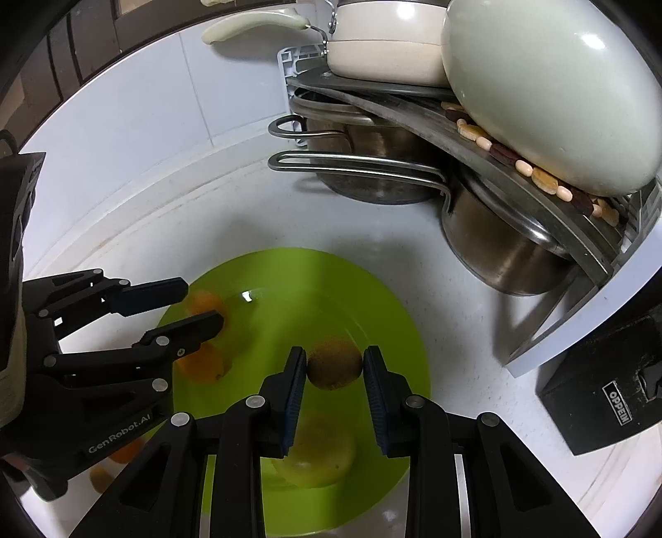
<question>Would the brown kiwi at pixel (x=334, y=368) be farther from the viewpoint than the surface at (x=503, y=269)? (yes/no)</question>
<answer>no</answer>
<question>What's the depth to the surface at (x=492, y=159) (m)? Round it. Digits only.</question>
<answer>0.10</answer>
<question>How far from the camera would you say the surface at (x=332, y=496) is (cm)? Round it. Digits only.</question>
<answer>11</answer>
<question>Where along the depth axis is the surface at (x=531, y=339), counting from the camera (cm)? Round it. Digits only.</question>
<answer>14</answer>
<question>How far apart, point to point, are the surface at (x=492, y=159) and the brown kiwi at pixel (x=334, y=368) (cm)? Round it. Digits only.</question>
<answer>13</answer>
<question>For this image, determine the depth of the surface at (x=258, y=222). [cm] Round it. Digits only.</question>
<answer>27</answer>
